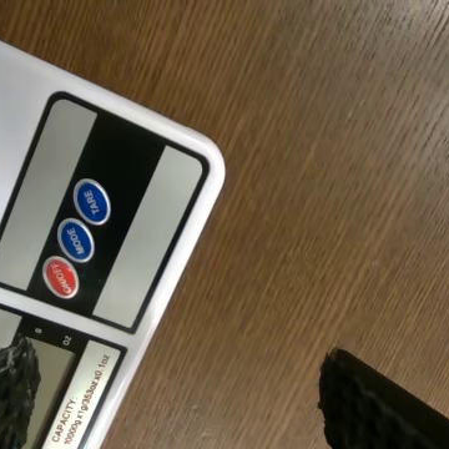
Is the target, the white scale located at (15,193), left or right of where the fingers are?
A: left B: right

A

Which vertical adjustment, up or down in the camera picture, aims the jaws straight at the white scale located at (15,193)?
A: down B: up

B

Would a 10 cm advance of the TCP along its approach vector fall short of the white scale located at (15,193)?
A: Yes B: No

B

